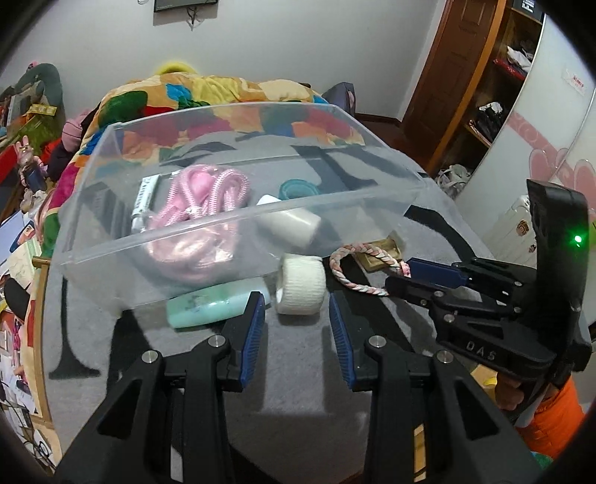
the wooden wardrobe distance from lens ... 819 mm
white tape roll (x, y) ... (301,285)
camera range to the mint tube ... 133 mm
